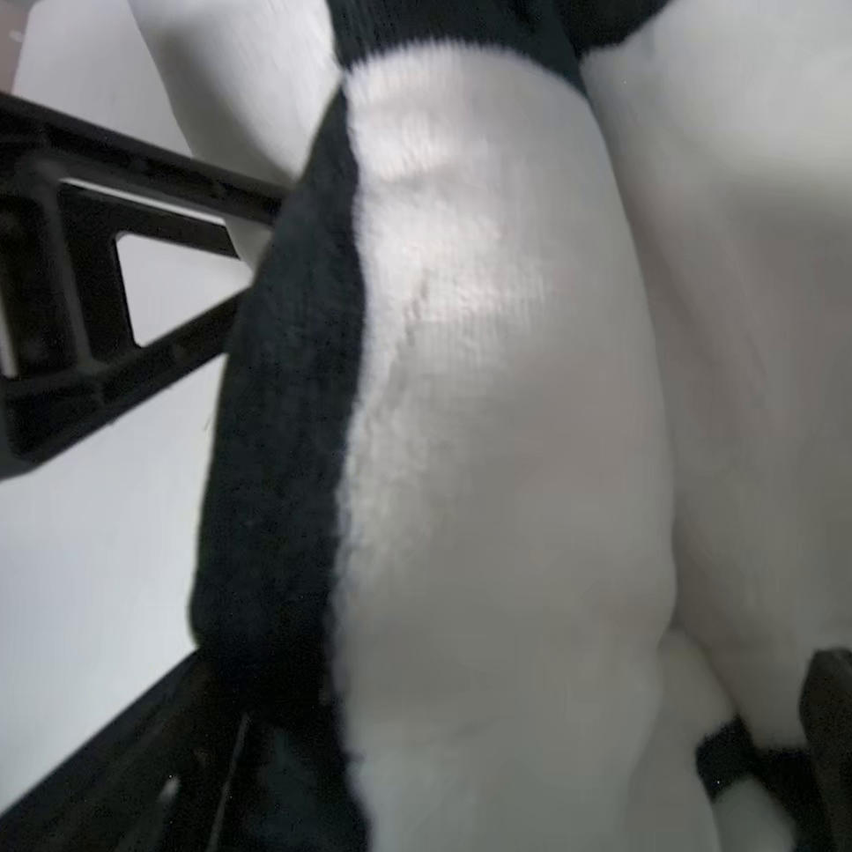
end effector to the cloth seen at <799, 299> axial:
0.056 m
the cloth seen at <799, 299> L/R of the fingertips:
right
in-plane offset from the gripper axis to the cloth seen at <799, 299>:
0.060 m to the right, 0.038 m up
